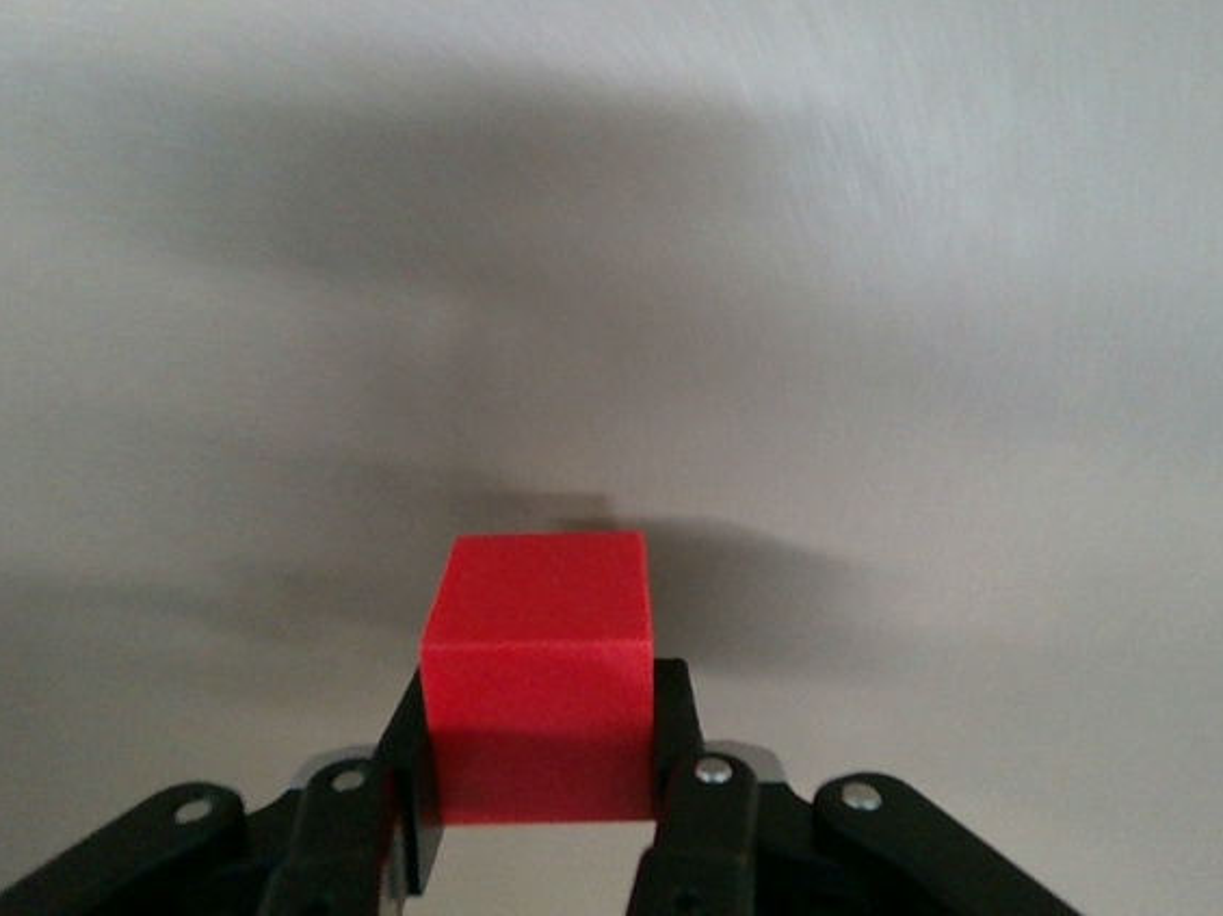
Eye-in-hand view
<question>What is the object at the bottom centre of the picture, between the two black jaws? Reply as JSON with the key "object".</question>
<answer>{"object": "red cube"}</answer>
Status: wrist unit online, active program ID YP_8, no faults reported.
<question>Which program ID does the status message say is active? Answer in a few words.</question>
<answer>YP_8</answer>
<question>teleop here, will the red cube seen at [542, 676] fit between the pads at 1.8cm open? True or false?</question>
<answer>False</answer>
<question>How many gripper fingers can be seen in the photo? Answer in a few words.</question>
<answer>Two fingers</answer>
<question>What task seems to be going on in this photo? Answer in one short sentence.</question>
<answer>A gripper is holding a red block over a plain grey surface.</answer>
